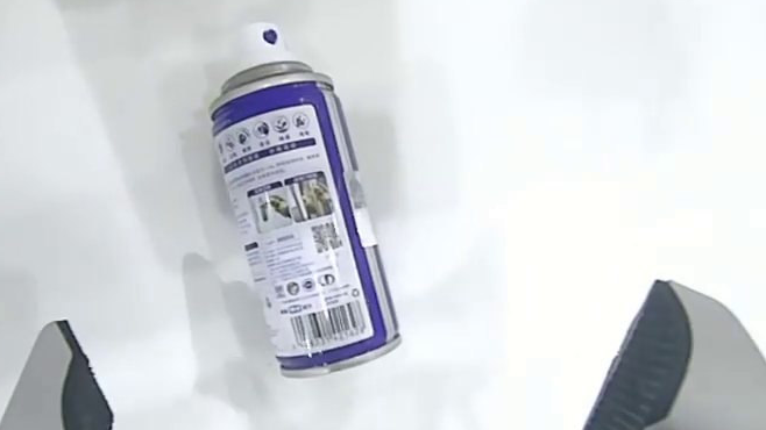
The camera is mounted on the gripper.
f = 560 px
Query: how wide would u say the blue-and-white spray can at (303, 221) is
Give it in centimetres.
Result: 4.1 centimetres
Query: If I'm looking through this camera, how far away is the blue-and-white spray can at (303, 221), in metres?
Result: 0.171 metres
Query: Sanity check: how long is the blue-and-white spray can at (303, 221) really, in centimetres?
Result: 9.8 centimetres
